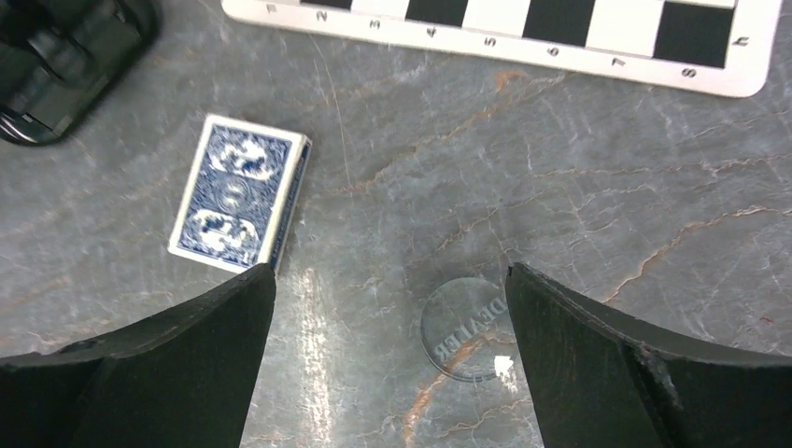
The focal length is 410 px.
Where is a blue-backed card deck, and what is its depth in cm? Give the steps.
Pixel: (232, 224)
Edges: (220, 268), (259, 124)
Span in the image = sqrt((259 - 220)**2 + (268 - 124)**2) = 149 px
Real span ~ 8.9 cm
Distance from the camera = focal length * real span / span in the image = 410 * 8.9 / 149 = 24.5 cm
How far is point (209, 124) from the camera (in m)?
0.249
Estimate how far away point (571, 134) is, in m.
0.233
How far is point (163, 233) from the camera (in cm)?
26.8
